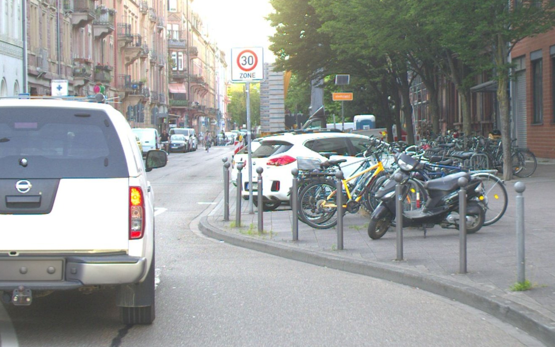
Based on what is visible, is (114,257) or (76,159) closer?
(114,257)

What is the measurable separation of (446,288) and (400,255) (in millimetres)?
2647

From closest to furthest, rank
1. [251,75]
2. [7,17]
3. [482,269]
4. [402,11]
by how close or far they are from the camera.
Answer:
[482,269], [251,75], [402,11], [7,17]

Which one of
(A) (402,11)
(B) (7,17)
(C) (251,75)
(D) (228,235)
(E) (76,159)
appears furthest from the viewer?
(B) (7,17)

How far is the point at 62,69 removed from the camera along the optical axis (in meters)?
69.9

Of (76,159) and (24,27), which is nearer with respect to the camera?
(76,159)

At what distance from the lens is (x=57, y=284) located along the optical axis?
10009 mm

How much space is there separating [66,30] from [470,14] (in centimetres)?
4127

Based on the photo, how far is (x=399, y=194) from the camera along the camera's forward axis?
713 inches

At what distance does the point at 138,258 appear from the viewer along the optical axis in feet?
33.2

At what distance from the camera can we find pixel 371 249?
56.8 feet

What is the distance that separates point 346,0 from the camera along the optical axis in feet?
159

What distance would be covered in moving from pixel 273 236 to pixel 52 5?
48.6 meters

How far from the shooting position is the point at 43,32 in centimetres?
6411

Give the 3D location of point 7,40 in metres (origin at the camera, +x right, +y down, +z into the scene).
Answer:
(-10.56, -5.15, 56.34)

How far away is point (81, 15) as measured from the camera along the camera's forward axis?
247 feet

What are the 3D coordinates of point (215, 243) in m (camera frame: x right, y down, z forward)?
(-0.86, 0.97, 19.96)

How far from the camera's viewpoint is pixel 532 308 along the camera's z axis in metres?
11.7

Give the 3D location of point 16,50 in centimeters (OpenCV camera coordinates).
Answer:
(-1053, -494, 5790)

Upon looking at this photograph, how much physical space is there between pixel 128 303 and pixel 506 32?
26.1m

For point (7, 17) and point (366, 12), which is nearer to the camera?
point (366, 12)

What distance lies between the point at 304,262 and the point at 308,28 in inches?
1638

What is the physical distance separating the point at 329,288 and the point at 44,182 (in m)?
4.88
